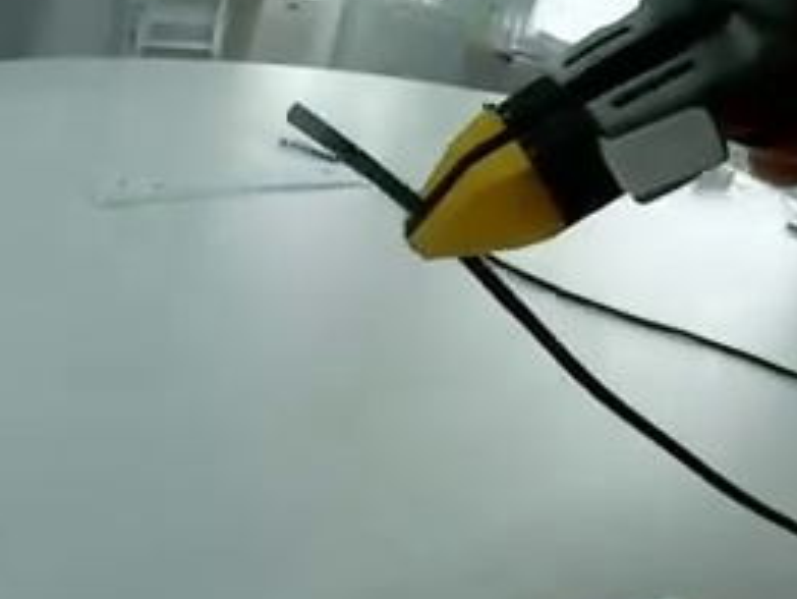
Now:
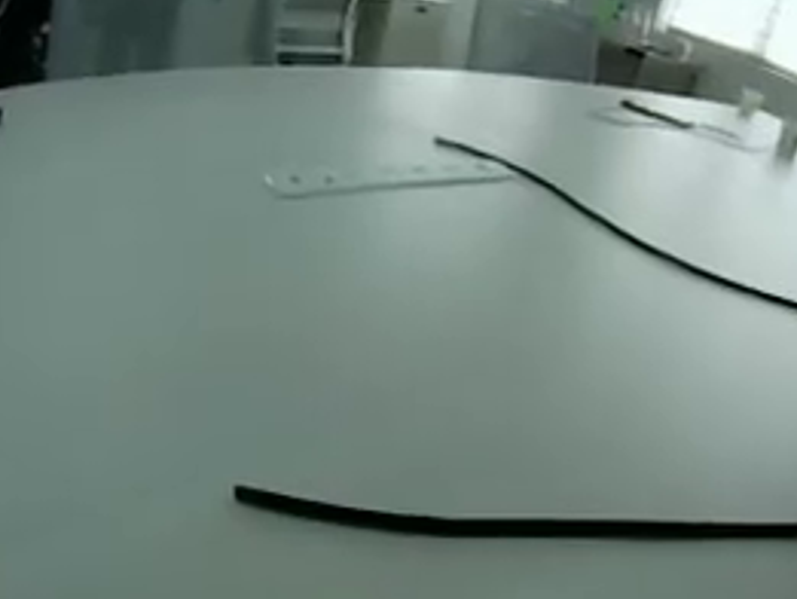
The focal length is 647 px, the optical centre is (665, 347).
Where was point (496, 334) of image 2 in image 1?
[335, 364]
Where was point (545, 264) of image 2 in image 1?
[394, 280]
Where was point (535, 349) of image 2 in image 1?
[380, 381]
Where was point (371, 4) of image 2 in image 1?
out of view
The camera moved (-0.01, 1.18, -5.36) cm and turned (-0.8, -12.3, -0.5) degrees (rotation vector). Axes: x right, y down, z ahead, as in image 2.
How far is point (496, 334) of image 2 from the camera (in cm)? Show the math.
In image 1: (335, 364)
Lens distortion: too large to triangulate
Depth by eye ≈ 42.3 cm
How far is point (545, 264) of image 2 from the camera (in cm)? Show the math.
In image 1: (394, 280)
Lens distortion: too large to triangulate
Depth by eye ≈ 54.1 cm
